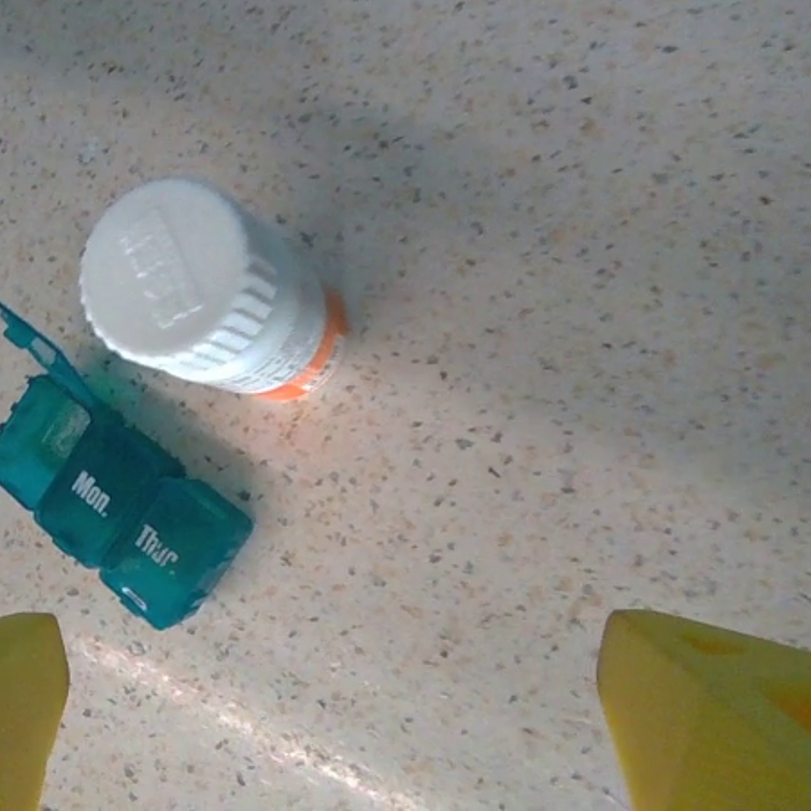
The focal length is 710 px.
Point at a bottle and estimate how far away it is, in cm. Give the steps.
Pixel: (195, 289)
Endpoints: (187, 379), (243, 210)
Apparent size = sqrt((243 - 187)^2 + (379 - 210)^2) = 178 px
True size ≈ 3.9 cm
Depth = focal length * true size / apparent size = 710 * 3.9 / 178 = 15.6 cm
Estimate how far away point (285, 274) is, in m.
0.162
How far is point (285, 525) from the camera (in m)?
0.221
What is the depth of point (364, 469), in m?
0.216
